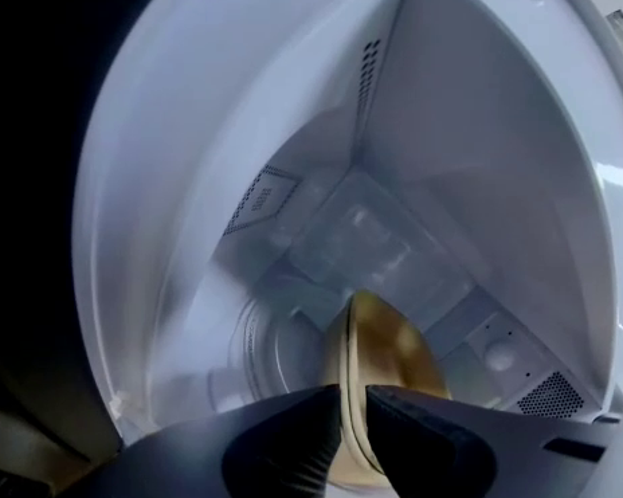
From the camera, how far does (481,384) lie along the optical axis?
157 millimetres

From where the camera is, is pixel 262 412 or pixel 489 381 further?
pixel 489 381

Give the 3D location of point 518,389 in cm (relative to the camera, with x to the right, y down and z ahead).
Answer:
(22.0, 14.9, 11.3)

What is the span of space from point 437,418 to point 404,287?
277 millimetres

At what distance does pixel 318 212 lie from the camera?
29.2 centimetres

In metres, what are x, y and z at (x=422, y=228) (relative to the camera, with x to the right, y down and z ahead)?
(0.160, -0.034, 0.270)

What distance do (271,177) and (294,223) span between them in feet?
0.429

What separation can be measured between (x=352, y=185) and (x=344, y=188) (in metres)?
0.012

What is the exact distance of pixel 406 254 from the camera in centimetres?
28.8

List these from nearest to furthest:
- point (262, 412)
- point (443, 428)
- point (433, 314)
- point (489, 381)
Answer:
point (443, 428), point (262, 412), point (489, 381), point (433, 314)

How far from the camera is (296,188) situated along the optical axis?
9.11 inches

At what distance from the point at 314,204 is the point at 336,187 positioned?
0.124ft

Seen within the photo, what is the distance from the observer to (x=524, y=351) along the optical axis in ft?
0.450

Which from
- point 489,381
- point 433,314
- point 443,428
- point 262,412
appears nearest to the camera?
point 443,428

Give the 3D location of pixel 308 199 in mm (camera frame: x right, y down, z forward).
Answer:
(-5, -64, 264)

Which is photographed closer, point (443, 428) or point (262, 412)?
point (443, 428)

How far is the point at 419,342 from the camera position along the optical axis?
16.4 cm

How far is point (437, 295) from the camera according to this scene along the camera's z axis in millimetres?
289

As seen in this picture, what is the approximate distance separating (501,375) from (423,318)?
6.42 inches

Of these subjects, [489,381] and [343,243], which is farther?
[343,243]

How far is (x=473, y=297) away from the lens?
257 mm

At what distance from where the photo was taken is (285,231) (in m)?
0.277

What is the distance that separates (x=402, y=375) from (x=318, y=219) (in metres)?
0.227
